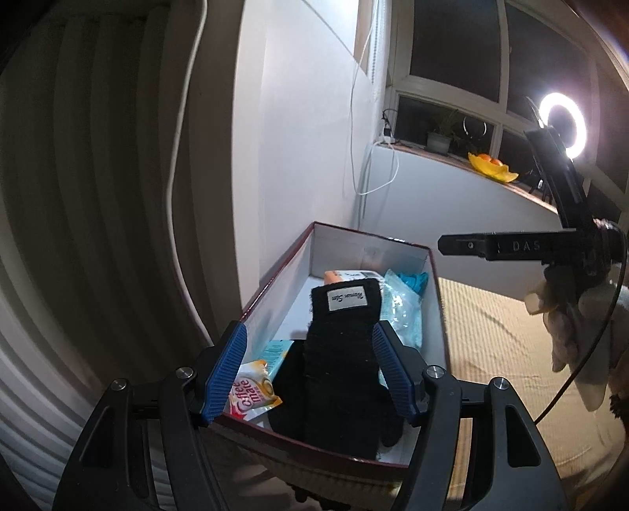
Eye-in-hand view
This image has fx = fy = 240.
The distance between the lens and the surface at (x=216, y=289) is 20.3 centimetres.
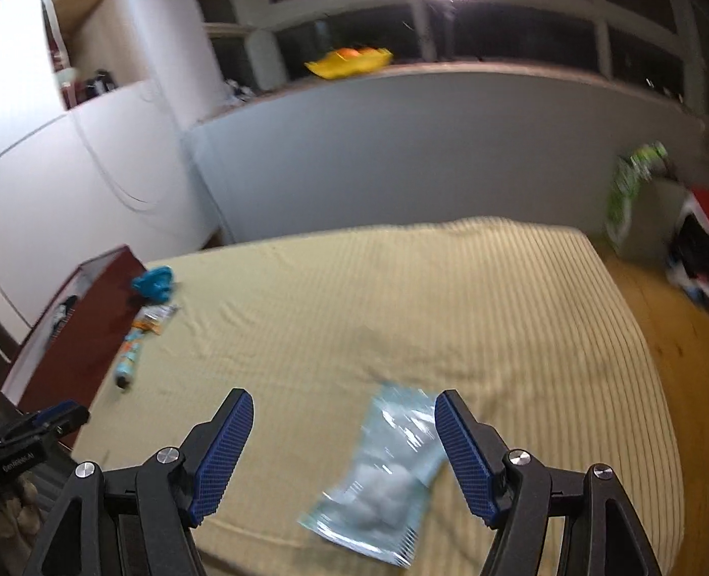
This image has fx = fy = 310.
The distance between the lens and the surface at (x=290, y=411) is 24.6 centimetres.
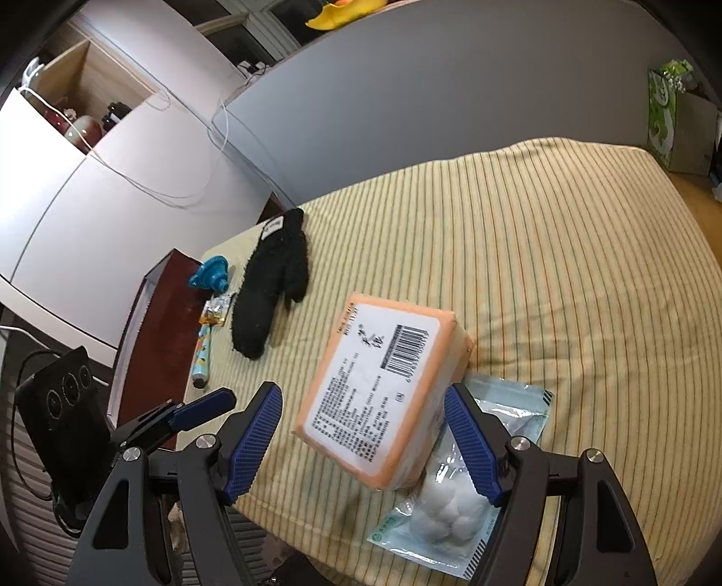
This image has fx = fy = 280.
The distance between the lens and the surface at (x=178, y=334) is 35.9 centimetres.
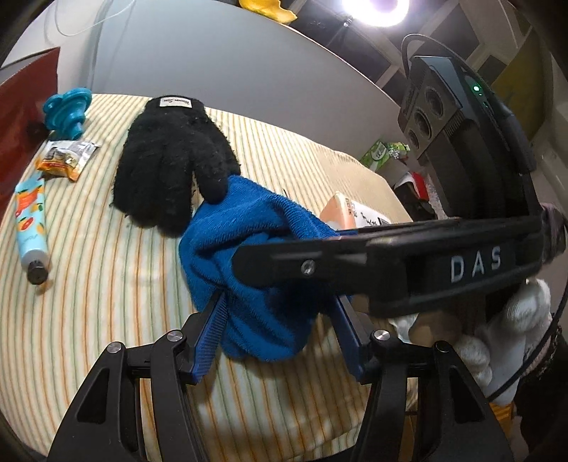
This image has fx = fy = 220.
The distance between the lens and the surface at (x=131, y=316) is 10.2 centimetres.
